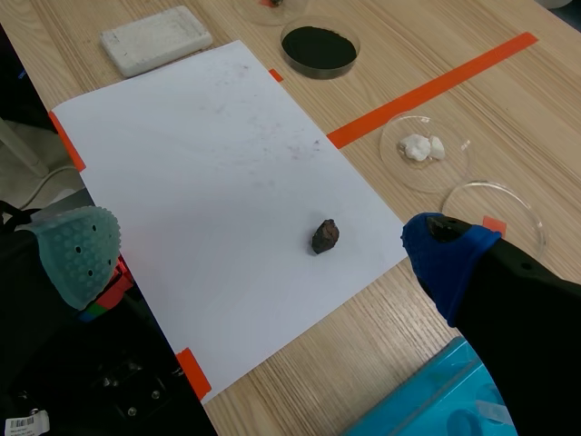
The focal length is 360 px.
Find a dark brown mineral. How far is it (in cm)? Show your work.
Position in the image: (325, 236)
Endpoints: (315, 251), (335, 225)
Apparent span = √((335 − 315)² + (251 − 225)²) = 33 px
Actual span ≈ 2.6 cm
Depth = focal length × actual span ÷ apparent span = 360 × 2.6 ÷ 33 = 28.4 cm
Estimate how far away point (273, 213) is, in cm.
30.5
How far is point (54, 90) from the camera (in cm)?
34.8
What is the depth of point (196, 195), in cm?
30.7
